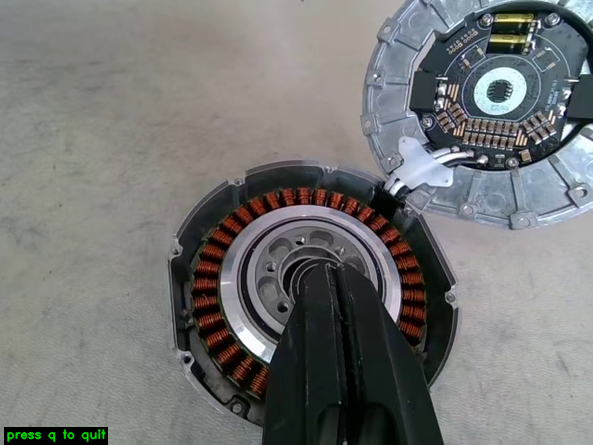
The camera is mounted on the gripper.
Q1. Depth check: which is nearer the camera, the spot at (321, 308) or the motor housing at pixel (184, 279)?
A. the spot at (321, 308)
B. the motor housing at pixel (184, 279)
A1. A

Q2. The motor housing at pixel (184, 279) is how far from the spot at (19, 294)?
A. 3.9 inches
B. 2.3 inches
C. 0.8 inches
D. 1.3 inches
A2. B

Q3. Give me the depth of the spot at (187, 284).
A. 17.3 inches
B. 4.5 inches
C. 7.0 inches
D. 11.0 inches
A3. B

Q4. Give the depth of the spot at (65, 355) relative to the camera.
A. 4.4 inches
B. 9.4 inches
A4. A

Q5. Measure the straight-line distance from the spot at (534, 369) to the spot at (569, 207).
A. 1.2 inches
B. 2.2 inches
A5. B

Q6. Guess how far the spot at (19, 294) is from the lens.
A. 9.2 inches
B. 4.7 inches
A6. B

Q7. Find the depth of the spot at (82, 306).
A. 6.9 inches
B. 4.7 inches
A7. B

